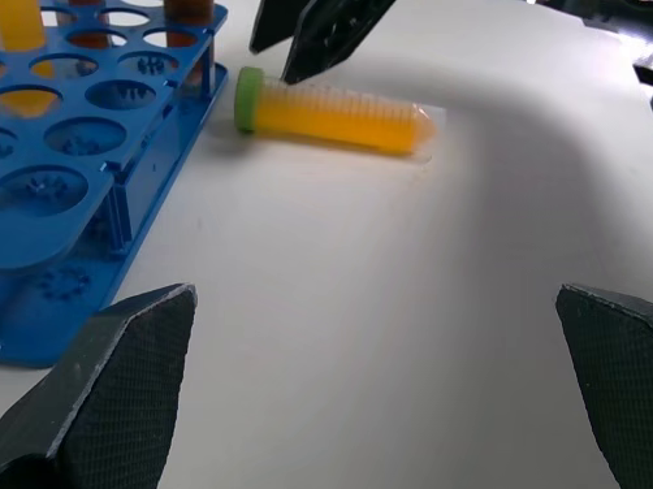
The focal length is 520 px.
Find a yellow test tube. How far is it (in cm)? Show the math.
Position in the image: (377, 124)
Edge pixels: (235, 96), (427, 139)
Apparent size = sqrt((427 - 235)^2 + (139 - 96)^2) = 197 px
True size ≈ 11.0 cm
Depth = focal length * true size / apparent size = 520 * 11.0 / 197 = 29.0 cm
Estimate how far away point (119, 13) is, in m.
0.318
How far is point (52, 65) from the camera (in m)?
0.234
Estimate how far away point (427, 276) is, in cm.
22.4
